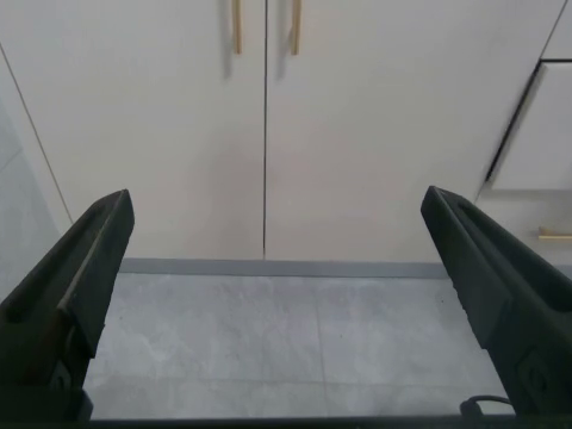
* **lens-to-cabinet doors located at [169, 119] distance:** 0.629 meters
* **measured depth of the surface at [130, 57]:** 0.558 meters
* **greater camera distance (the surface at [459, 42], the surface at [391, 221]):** The surface at [391, 221]
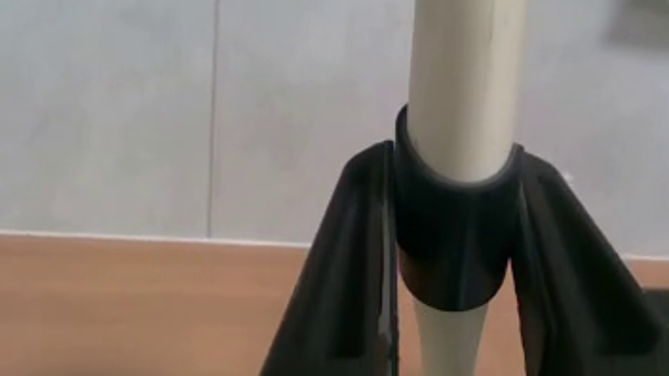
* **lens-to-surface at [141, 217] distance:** 0.718 meters
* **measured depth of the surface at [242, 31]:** 0.620 meters
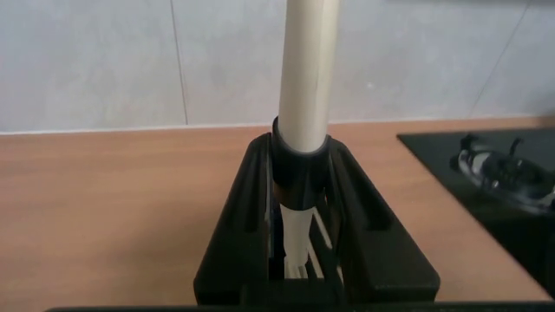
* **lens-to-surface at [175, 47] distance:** 0.544 meters
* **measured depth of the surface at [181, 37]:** 0.535 meters
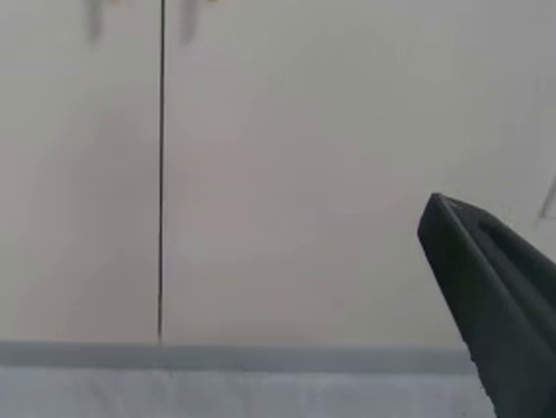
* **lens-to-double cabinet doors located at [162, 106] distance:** 0.595 meters
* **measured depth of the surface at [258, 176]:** 0.664 meters
